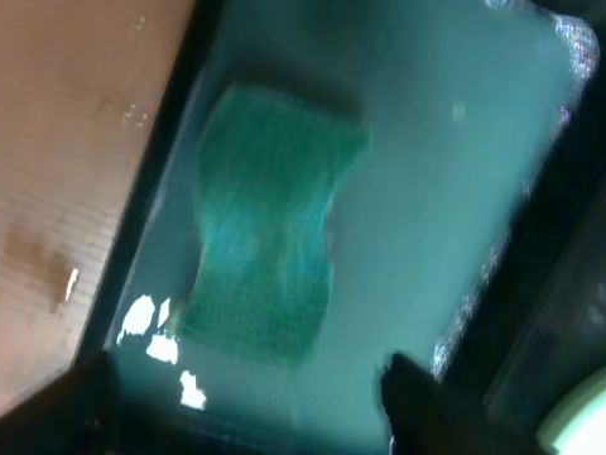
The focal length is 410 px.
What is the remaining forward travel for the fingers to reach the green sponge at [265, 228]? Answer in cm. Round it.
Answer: That'd be 9 cm.
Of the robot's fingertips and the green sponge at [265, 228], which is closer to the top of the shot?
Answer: The green sponge at [265, 228] is closer to the top edge than the robot's fingertips.
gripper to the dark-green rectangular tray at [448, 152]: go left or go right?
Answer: That's right.
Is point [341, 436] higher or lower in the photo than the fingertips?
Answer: In the photo, point [341, 436] appears lower than the fingertips.
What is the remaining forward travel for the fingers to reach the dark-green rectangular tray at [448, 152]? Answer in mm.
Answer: 125 mm forward.
